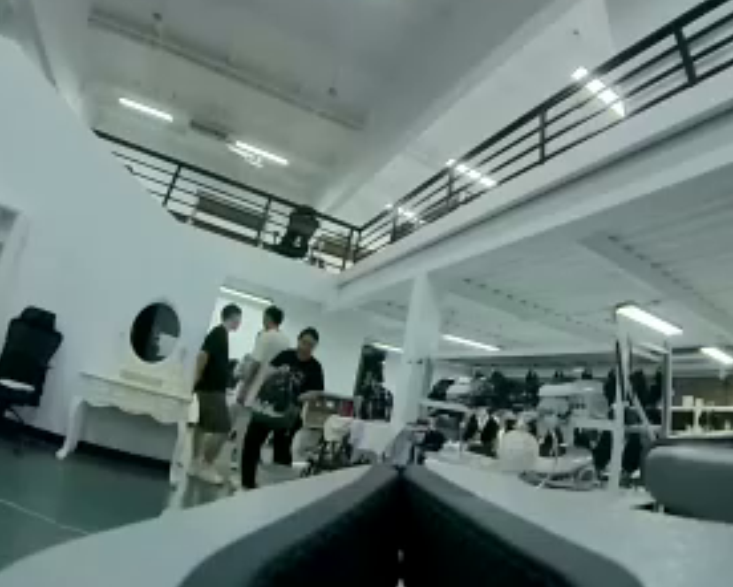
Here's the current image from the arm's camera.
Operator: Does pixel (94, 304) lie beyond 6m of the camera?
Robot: No.
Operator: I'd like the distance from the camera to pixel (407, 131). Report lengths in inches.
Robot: The depth is 220.1in.
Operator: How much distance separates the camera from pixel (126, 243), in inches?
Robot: The depth is 139.5in.
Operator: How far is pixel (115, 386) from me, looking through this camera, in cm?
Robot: About 301.7cm.
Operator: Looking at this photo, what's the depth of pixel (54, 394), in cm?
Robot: Somewhere near 300.7cm.
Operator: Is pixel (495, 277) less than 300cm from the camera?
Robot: No.
